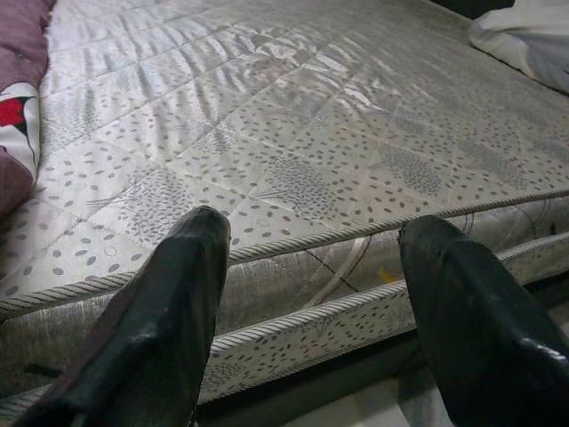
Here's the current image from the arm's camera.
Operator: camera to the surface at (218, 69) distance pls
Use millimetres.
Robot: 576 millimetres
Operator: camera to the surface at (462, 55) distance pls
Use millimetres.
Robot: 925 millimetres
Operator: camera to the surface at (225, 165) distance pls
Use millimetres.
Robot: 391 millimetres
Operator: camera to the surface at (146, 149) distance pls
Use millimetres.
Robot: 390 millimetres
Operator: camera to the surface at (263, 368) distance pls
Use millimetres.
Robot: 383 millimetres
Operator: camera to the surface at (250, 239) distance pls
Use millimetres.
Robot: 318 millimetres
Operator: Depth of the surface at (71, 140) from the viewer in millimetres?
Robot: 378 millimetres
